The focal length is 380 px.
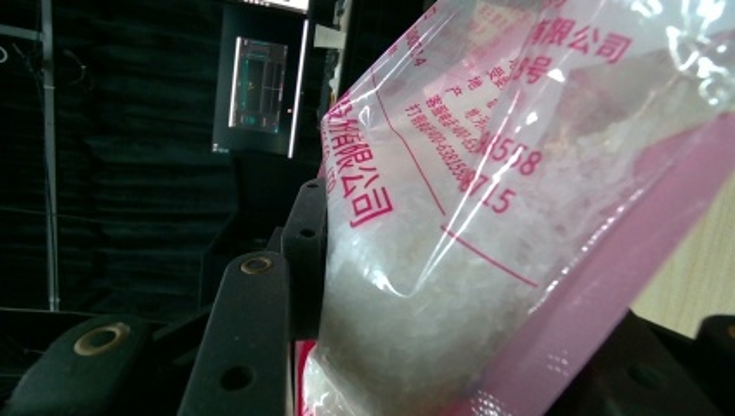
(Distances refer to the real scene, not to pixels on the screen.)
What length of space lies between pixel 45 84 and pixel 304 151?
1.309m

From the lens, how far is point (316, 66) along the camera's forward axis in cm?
153.1

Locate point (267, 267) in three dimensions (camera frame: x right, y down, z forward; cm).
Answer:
(-2.0, 1.2, 7.6)

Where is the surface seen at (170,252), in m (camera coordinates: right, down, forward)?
(-1.084, 0.243, 2.067)

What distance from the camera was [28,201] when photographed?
194.6 centimetres

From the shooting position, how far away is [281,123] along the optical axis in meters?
1.602

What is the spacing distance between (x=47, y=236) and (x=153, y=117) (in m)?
0.903

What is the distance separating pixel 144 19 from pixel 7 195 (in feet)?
3.836

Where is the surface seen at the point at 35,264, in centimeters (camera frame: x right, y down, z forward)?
(-181.7, 30.8, 204.5)

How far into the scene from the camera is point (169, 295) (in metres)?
2.134

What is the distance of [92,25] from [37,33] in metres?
0.250

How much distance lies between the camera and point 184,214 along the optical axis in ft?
6.600

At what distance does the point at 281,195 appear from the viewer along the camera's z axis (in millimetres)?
1797

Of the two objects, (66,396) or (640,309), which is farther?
(640,309)

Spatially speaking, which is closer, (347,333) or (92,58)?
(347,333)

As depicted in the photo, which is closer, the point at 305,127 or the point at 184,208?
the point at 305,127

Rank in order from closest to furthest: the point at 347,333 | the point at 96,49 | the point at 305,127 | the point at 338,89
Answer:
the point at 347,333, the point at 338,89, the point at 305,127, the point at 96,49

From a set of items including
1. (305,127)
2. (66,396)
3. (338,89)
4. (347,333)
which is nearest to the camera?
(66,396)

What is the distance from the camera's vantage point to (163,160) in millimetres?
1924

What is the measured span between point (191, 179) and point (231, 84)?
2.137ft

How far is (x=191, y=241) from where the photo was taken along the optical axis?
2057 mm

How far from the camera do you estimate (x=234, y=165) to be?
1717 mm

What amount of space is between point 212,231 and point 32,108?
1020 mm
